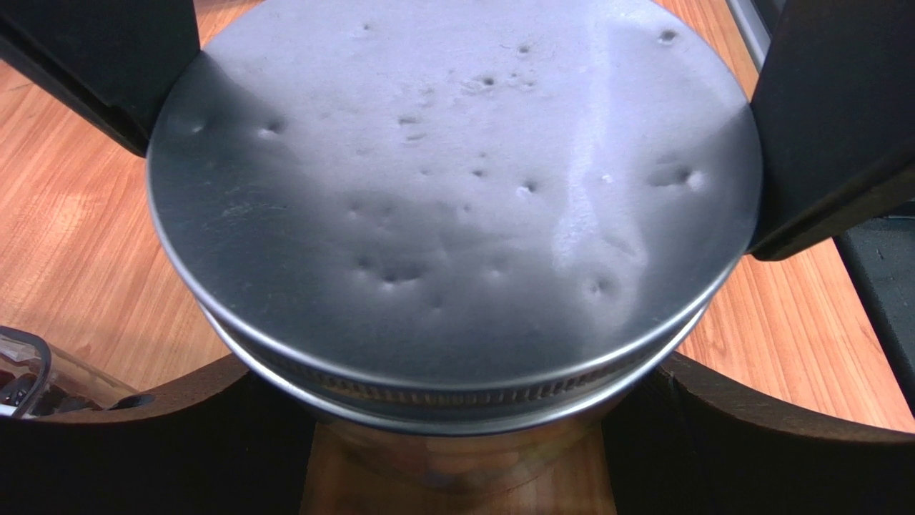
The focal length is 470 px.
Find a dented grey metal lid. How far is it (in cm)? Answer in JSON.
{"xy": [455, 174], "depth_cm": 6.1}
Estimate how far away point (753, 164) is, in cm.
6.1
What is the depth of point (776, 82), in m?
0.059
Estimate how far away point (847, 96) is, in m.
0.046
